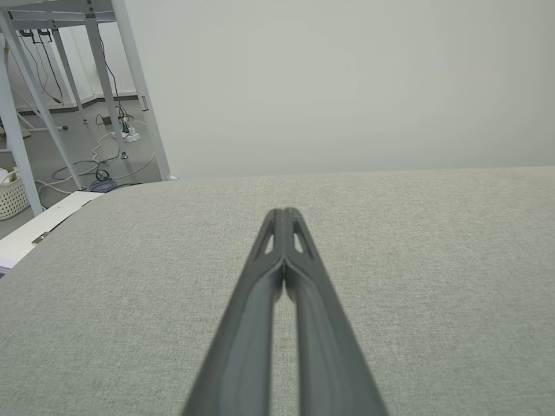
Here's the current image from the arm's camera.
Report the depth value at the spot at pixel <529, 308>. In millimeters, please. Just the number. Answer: 235
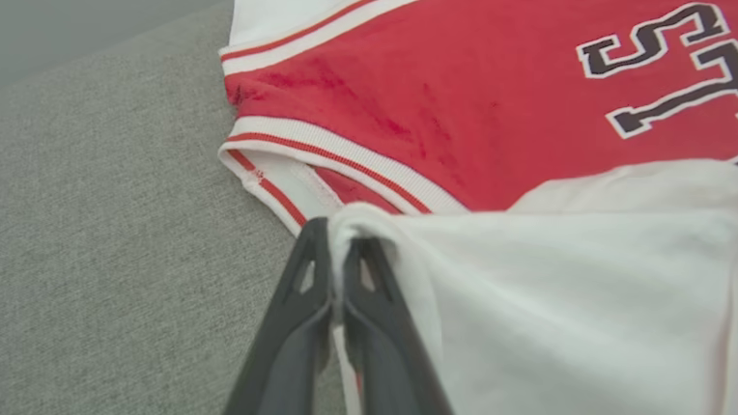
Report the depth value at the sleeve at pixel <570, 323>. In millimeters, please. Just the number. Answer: 124
